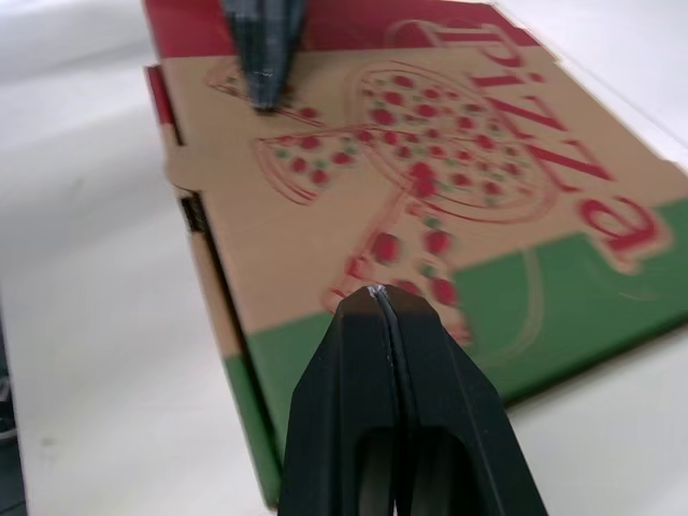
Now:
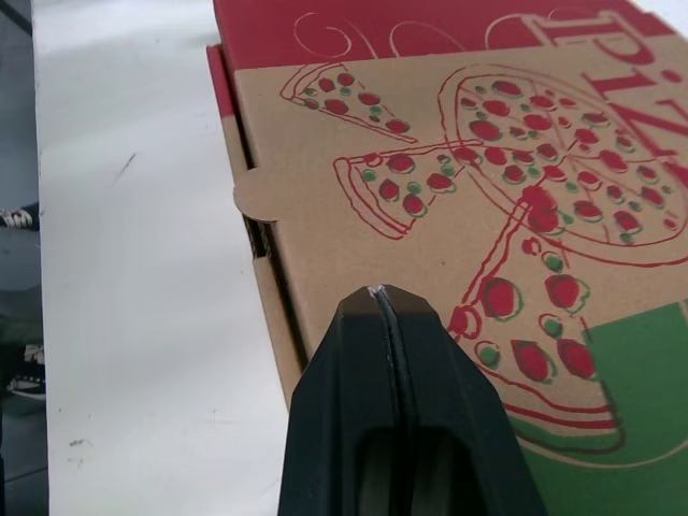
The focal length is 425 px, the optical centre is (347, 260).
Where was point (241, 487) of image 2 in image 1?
[195, 440]
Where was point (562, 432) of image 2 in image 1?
hidden
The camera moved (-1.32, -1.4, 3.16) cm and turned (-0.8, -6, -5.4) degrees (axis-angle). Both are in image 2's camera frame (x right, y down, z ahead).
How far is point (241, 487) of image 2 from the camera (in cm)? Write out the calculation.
Match in image 1: (195, 440)
Lens distortion: small
Without the rotation = (195, 440) rotated by (0.8, 6, 5.4) degrees = (229, 415)
Parallax in y = 415 - 487 = -72 px
Pixels from centre = 415 - 260 = 155 px
Depth = (focal length × move down - pixels from centre × move ahead) / parallax = (425 × (-1.4) - 155 × 3.16) / (-72) = (-595 - 489.8) / (-72) = -1084.8 / (-72) = 15.1 cm
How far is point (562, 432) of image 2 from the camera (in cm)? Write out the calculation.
Match in image 1: hidden, so can't triangulate
Estimated depth ≈ 9.5 cm
